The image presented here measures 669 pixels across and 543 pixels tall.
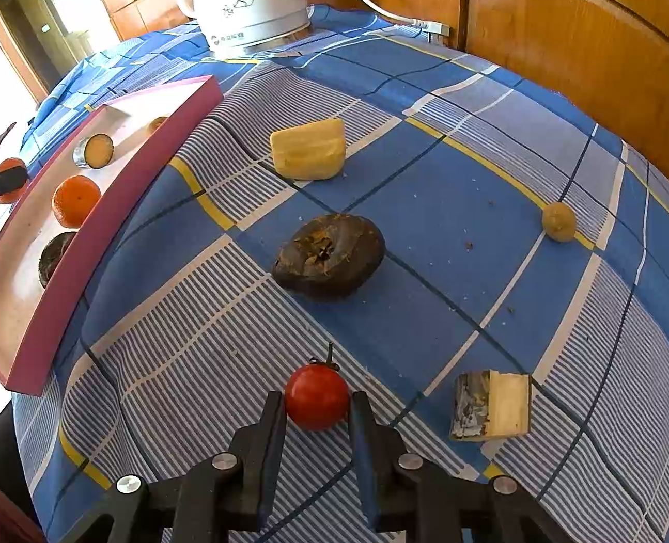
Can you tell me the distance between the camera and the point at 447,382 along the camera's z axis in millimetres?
128

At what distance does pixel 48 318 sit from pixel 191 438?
124mm

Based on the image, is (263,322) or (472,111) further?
(472,111)

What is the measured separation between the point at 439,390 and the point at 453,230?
0.295 ft

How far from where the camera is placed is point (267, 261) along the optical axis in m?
0.17

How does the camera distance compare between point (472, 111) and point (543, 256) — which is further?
point (472, 111)

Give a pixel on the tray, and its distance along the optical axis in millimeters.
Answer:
[65, 286], 146 millimeters

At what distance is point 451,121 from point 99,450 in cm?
31.7

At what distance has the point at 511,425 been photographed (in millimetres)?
90

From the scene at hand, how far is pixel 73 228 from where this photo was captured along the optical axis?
192 mm

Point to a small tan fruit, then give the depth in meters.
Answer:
[558,220], 0.155 meters

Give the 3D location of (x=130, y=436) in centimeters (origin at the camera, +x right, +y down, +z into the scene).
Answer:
(-9.8, 7.6, 11.4)

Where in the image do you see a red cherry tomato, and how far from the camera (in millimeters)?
(316, 403), 107 millimeters

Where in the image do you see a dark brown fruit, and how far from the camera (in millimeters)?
(329, 261), 128 millimeters

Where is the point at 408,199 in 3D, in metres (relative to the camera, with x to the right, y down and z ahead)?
(0.044, -0.044, 0.183)

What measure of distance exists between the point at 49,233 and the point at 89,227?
115 millimetres

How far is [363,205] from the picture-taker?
7.16 inches

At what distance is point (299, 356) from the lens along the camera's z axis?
0.14 metres

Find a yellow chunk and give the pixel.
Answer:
[308, 148]

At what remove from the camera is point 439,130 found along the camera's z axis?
21.5cm

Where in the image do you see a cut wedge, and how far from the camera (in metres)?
[491, 406], 0.094 metres

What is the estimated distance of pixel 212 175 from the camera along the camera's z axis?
0.19 metres

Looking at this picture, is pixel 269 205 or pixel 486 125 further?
pixel 486 125
